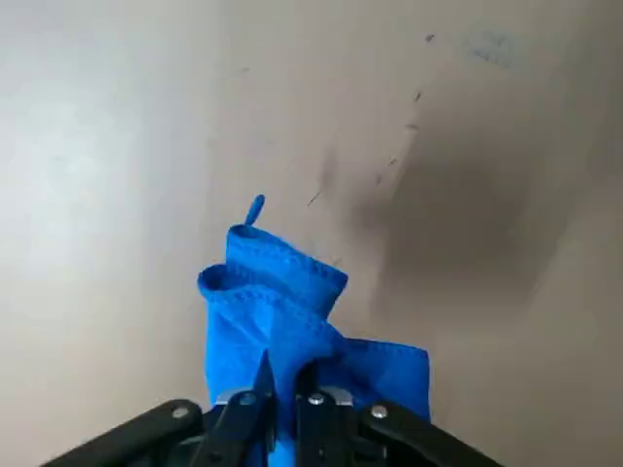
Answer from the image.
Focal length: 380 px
[request] What's the camera depth reading for the spot at pixel column 279, row 425?
[reply] Roughly 4.8 inches.
[request] What's the camera depth reading for the blue cloth near column 282, row 310?
[reply] Roughly 5.3 inches.
[request] What's the camera depth reading for the spot at pixel column 374, row 125?
[reply] Roughly 10.3 inches.
[request] What's the camera depth reading for the spot at pixel column 172, row 322?
[reply] Roughly 12.9 inches.
